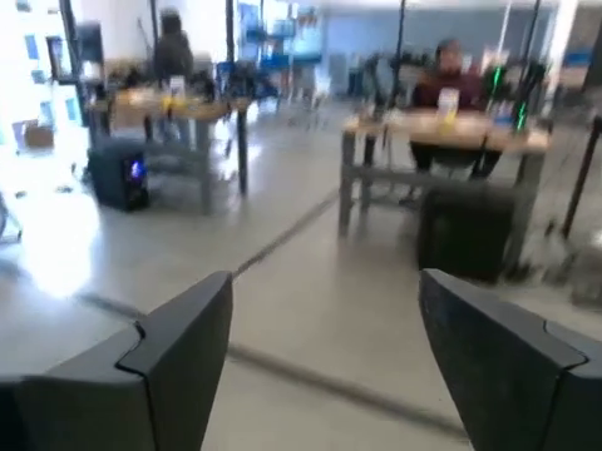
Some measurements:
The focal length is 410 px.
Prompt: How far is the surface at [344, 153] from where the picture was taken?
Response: It's about 2.97 meters away.

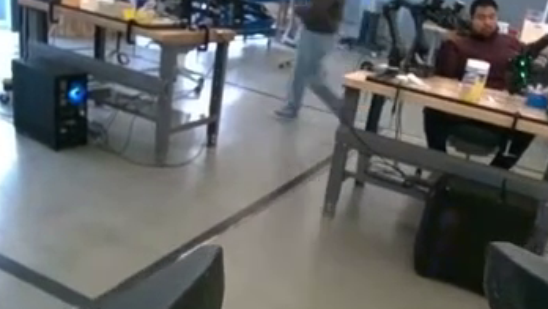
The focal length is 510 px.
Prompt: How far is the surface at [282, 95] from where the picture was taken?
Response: It's about 5.47 meters away.

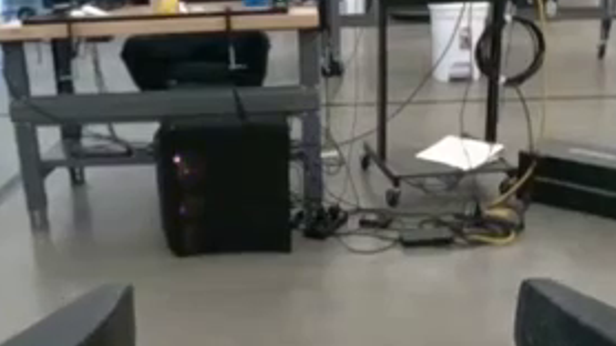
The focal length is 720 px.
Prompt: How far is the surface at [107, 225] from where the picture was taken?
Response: It's about 3.05 meters away.

